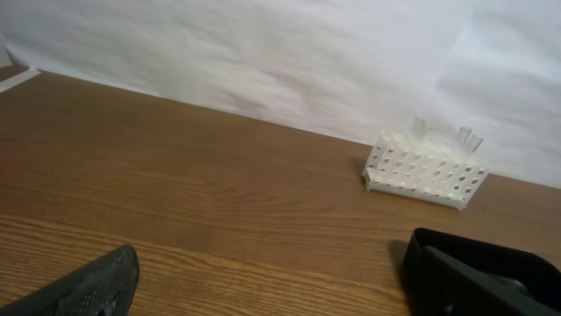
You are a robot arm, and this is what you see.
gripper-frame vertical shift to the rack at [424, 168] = Down 5.6 inches.
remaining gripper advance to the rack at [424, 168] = 13.3 inches.
